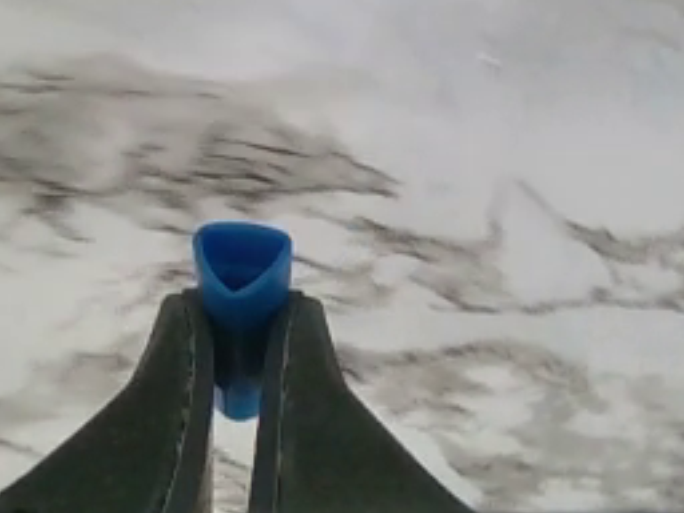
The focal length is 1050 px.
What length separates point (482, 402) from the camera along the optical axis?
0.256 m

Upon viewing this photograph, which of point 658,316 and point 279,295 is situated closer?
point 279,295

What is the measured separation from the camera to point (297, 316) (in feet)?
0.426

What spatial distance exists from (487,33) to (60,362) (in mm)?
116

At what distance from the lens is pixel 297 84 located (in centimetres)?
19.2

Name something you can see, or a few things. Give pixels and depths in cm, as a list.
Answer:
- small blue pen cap (241, 273): 14.6 cm

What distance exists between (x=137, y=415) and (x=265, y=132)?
107 mm

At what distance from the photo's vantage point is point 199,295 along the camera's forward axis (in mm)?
137

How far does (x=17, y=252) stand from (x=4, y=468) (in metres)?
0.068

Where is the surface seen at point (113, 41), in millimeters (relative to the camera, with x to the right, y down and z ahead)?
(-40, -38, 181)

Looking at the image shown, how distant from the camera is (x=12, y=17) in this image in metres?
0.176

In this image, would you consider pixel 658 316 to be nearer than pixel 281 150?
No

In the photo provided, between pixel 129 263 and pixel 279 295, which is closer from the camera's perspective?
pixel 279 295

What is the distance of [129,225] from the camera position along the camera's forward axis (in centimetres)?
20.8

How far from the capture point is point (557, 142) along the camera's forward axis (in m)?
0.208

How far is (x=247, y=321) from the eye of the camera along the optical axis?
129 millimetres

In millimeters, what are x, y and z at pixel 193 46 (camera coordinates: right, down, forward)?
(-27, -37, 184)

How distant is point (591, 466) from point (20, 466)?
0.144 metres
